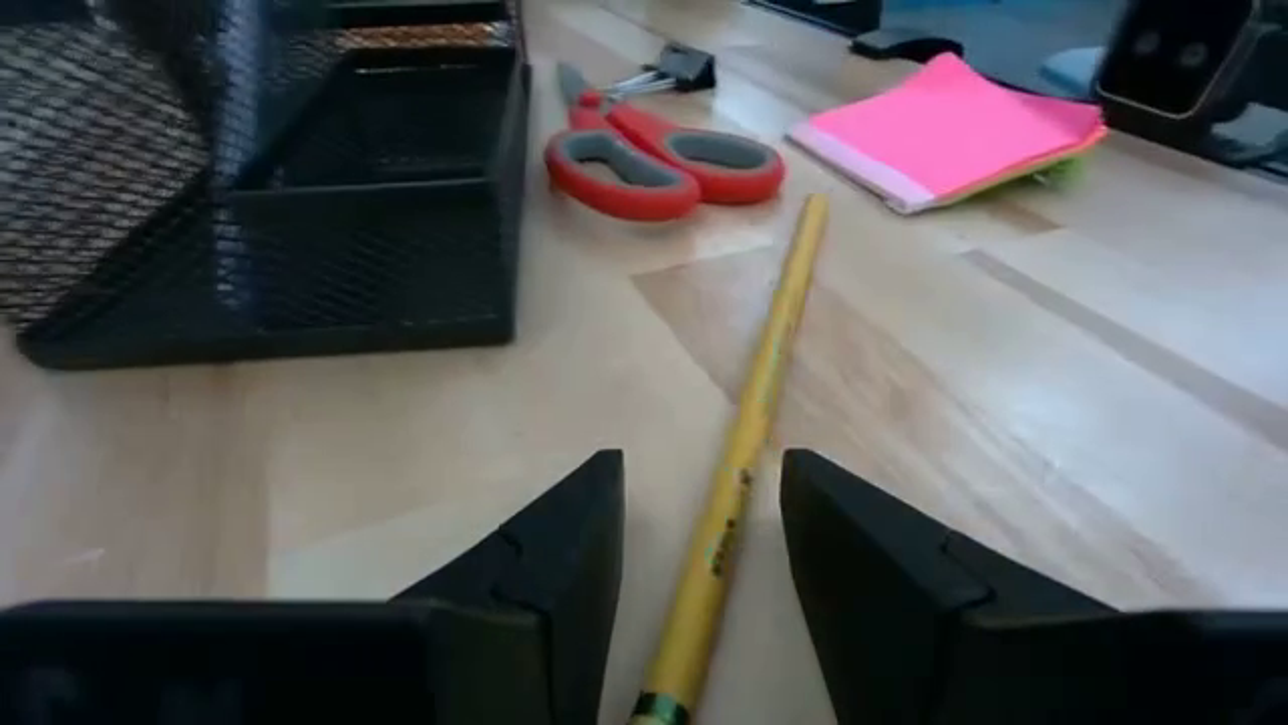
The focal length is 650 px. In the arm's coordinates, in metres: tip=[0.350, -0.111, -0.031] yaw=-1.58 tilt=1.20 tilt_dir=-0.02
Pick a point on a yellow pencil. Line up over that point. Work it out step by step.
Yellow pencil: pixel (749, 448)
Where the gripper would land: (704, 511)
Offset right in the picture ≈ 0.010 m
Offset up in the picture ≈ 0.016 m
Picture right, in the arm's axes = (cos(yaw), sin(yaw)) = (cos(-1.58), sin(-1.58)) = (-0.009, -1.000)
Picture up, in the arm's axes = (-sin(yaw), cos(yaw)) = (1.000, -0.009)
Move = offset right × picture right + offset up × picture up = 0.010 × (-0.009, -1.000) + 0.016 × (1.000, -0.009) = (0.016, -0.010) m
Target = tip + move = (0.350, -0.111) + (0.016, -0.010) = (0.366, -0.121) m
Distance to move = √(0.016² + (-0.010)²) = 0.019 m
Lined up before the move (within 0.02 m)? 0.019 < 0.02, so yes
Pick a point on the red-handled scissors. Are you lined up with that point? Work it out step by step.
Red-handled scissors: pixel (661, 156)
Where the gripper would land: (704, 511)
Offset right in the picture ≈ -0.004 m
Offset up in the picture ≈ 0.155 m
Picture right, in the arm's axes = (cos(yaw), sin(yaw)) = (cos(-1.58), sin(-1.58)) = (-0.009, -1.000)
Picture up, in the arm's axes = (-sin(yaw), cos(yaw)) = (1.000, -0.009)
Move = offset right × picture right + offset up × picture up = -0.004 × (-0.009, -1.000) + 0.155 × (1.000, -0.009) = (0.155, 0.003) m
Target = tip + move = (0.350, -0.111) + (0.155, 0.003) = (0.505, -0.108) m
Distance to move = √(0.155² + 0.003²) = 0.155 m
Lined up (within 0.02 m)? 0.155 ≥ 0.02, so no
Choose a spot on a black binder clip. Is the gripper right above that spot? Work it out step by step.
Black binder clip: pixel (681, 73)
Where the gripper would land: (704, 511)
Offset right in the picture ≈ 0.007 m (measured parallel to the ground, though from here the point appears left of the landing spot)
Offset up in the picture ≈ 0.279 m
Picture right, in the arm's axes = (cos(yaw), sin(yaw)) = (cos(-1.58), sin(-1.58)) = (-0.009, -1.000)
Picture up, in the arm's axes = (-sin(yaw), cos(yaw)) = (1.000, -0.009)
Move = offset right × picture right + offset up × picture up = 0.007 × (-0.009, -1.000) + 0.279 × (1.000, -0.009) = (0.279, -0.010) m
Target = tip + move = (0.350, -0.111) + (0.279, -0.010) = (0.629, -0.121) m
Distance to move = √(0.279² + (-0.010)²) = 0.279 m
Lined up (within 0.02 m)? 0.279 ≥ 0.02, so no
